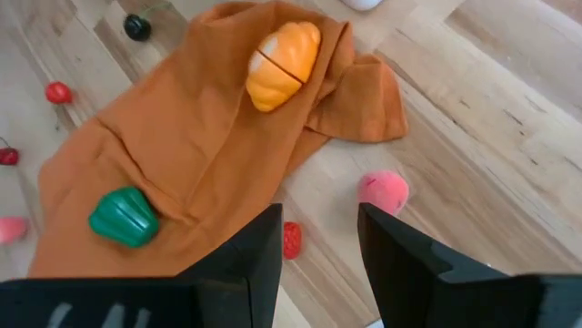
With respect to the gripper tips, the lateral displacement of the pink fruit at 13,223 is 33.3 cm to the left.
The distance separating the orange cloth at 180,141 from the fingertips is 20.1 cm.
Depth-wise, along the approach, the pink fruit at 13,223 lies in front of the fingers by 19.1 cm.
